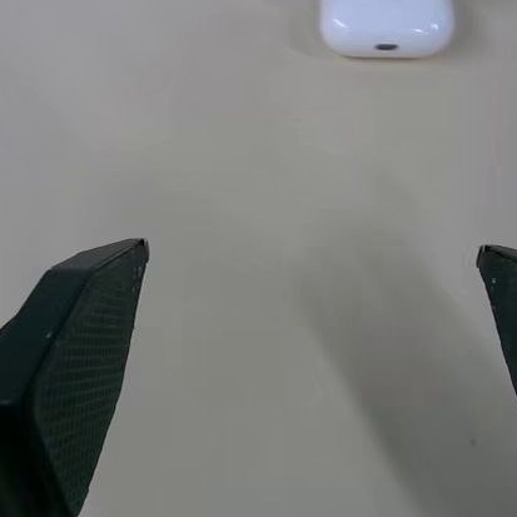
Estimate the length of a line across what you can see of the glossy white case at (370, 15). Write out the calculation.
Actual size ≈ 5.1 cm
Endpoints: (321, 15), (453, 15)
Size in the image = 453 - 321 = 132 px
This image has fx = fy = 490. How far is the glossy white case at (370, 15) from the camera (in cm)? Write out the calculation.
Distance from the camera = focal length * actual size / size in the image = 490 * 5.1 / 132 = 18.9 cm
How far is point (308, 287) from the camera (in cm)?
14.9
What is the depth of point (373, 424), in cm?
12.6
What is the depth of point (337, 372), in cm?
13.6
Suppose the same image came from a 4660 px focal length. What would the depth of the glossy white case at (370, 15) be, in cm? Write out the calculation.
Distance from the camera = focal length * actual size / size in the image = 4660 * 5.1 / 132 = 180.0 cm
